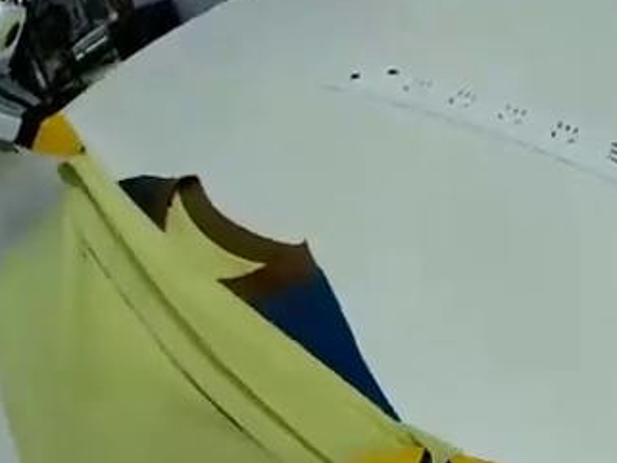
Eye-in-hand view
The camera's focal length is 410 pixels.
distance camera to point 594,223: 18.3 centimetres
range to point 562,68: 29.7 centimetres
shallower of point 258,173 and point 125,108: point 258,173
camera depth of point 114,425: 17.0 centimetres
